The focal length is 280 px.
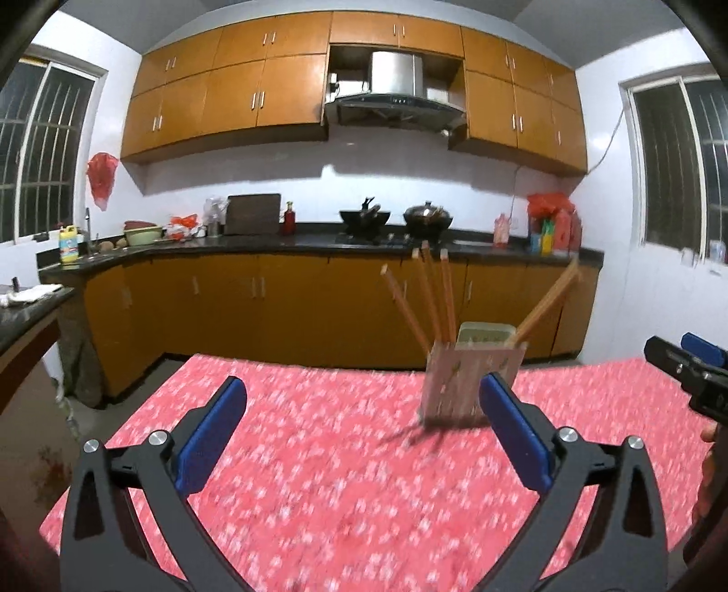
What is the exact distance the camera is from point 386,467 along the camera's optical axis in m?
0.300

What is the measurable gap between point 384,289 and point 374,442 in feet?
3.849

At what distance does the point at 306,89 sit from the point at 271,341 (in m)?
1.533

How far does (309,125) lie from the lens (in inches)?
57.02

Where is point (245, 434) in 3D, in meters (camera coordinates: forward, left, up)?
(0.331, 0.162, -0.192)

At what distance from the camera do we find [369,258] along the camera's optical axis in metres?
1.441

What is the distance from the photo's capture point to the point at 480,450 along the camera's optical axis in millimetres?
319

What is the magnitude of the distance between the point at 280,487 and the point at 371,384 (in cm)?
25.7

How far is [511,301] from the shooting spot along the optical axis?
154.6 centimetres

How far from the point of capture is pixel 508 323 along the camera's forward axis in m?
1.583

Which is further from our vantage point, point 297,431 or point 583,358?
point 583,358

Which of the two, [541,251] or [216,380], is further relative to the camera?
[541,251]

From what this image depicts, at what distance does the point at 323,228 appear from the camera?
1.930 metres

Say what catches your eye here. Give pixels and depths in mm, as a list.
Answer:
- red floral cloth (318, 478): 277 mm

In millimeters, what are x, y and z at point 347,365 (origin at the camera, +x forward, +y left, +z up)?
(1604, 90, -409)

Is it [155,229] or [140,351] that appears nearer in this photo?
[140,351]

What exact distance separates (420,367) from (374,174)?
4.364 ft

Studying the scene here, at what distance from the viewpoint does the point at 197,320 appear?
1.483m
